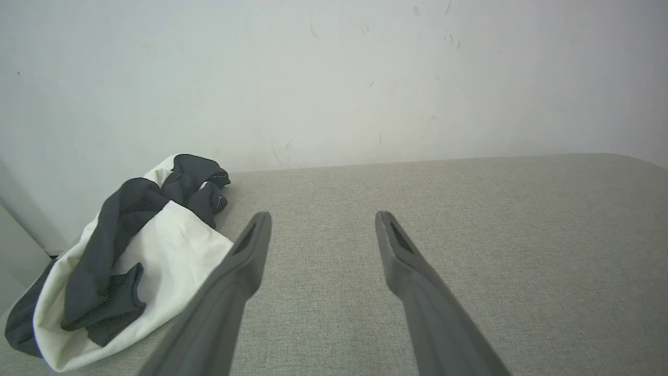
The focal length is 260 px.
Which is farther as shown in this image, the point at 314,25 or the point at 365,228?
the point at 314,25

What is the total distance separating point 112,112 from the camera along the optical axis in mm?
563

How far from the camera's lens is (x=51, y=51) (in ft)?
1.60

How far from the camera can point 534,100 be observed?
58.5 centimetres

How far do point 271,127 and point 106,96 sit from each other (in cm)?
36.2

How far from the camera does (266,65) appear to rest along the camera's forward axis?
528 millimetres

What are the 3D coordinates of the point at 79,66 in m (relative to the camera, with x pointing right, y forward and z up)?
(-0.530, 0.508, 0.242)

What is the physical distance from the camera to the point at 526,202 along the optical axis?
1.156 feet

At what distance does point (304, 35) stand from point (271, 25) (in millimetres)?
65

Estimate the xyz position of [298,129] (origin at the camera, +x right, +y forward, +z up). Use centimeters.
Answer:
(-8.1, 60.7, 12.2)

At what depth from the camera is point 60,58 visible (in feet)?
1.63

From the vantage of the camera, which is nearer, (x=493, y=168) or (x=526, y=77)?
(x=493, y=168)

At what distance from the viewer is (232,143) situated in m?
0.62

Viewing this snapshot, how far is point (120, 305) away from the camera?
0.698 ft

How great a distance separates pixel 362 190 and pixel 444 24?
0.38 m

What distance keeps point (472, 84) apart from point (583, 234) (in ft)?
1.27

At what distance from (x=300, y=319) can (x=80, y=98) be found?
688 millimetres

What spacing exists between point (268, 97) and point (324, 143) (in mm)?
166

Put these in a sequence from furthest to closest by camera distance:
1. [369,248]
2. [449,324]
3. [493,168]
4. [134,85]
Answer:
[134,85] → [493,168] → [369,248] → [449,324]

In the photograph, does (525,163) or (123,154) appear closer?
(525,163)

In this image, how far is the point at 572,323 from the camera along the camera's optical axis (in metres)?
0.21

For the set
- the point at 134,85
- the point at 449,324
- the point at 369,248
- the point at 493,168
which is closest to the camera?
the point at 449,324

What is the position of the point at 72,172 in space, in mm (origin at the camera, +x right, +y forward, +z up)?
(-677, 640, 24)
